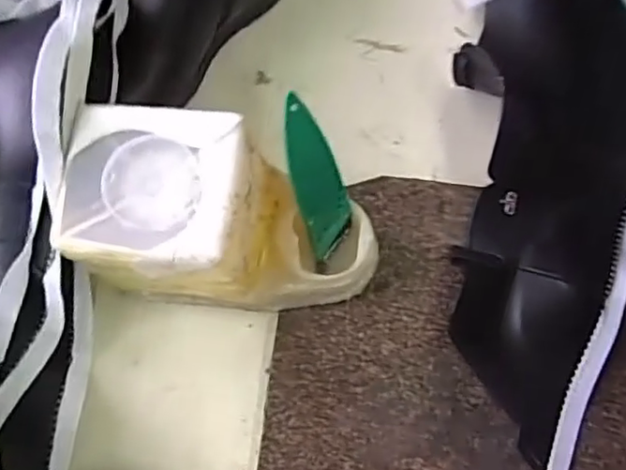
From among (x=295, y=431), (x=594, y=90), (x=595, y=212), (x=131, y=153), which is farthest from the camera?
(x=594, y=90)

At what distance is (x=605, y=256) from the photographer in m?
0.48

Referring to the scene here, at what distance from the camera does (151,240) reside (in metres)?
0.39

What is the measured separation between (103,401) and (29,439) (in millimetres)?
58

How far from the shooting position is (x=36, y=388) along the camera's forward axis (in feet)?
1.50

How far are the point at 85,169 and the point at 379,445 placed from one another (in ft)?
0.94

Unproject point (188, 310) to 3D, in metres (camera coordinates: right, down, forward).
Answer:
(-0.102, 0.064, 0.498)

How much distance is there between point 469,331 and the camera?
1.549ft

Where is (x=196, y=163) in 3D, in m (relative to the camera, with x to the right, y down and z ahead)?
(-0.074, -0.044, 0.401)

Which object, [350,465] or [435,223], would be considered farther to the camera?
[435,223]

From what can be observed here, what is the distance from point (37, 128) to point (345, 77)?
271 mm

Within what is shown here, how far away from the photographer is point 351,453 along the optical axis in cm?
44.6

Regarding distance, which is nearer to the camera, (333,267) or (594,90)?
(333,267)

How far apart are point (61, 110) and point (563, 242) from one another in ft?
1.26

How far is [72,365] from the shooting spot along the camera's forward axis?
47.2cm

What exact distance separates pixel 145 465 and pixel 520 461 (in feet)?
0.96

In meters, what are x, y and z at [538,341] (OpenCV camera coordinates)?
(0.180, 0.086, 0.464)

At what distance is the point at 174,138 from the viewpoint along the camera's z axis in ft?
1.34

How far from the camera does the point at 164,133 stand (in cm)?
41.0

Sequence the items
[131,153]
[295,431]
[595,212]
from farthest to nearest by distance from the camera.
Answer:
[595,212] → [295,431] → [131,153]

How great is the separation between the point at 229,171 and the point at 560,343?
0.29 meters

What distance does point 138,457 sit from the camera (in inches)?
18.08
